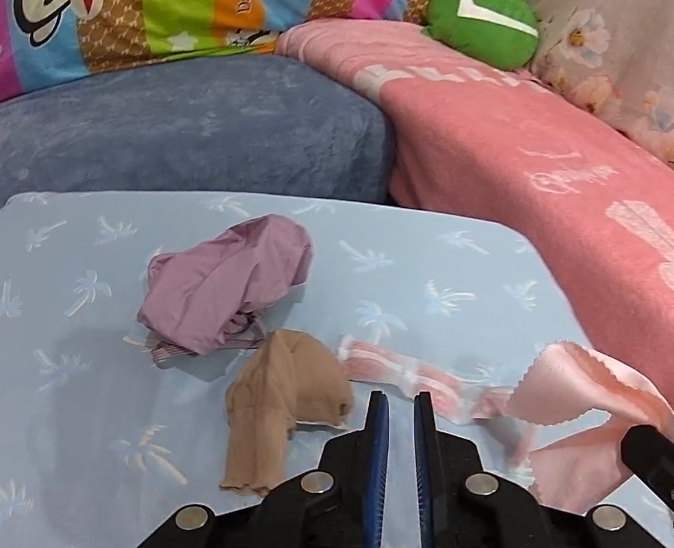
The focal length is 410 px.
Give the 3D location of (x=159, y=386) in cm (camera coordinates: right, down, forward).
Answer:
(-12.6, 7.5, 26.0)

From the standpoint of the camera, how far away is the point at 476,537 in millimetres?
62

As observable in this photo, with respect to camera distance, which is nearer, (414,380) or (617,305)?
(414,380)

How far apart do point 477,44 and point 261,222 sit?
1030 millimetres

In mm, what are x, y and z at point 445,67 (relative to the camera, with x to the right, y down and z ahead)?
(224, -469, 815)

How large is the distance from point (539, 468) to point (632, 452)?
1.93 inches

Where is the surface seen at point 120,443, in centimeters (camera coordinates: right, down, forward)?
(-14.6, 10.5, 22.5)

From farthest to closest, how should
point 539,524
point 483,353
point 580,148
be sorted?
1. point 580,148
2. point 483,353
3. point 539,524

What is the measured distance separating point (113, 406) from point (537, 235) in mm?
506

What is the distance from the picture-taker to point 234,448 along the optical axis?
23.1 cm

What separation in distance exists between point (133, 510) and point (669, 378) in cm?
55.3

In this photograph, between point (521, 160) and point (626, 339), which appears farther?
point (521, 160)

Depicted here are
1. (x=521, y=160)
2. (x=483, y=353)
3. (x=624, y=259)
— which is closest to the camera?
(x=483, y=353)

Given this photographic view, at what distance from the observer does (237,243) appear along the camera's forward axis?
290mm

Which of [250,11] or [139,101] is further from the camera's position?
[250,11]

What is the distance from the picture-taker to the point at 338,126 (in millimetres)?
664

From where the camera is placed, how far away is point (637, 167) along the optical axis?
2.209 ft

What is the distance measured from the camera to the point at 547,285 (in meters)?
0.409

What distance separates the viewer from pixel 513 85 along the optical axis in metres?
0.857

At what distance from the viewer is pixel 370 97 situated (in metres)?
0.713

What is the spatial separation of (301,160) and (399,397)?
0.462 metres

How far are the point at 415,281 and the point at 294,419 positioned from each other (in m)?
0.186

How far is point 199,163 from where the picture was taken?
535 mm
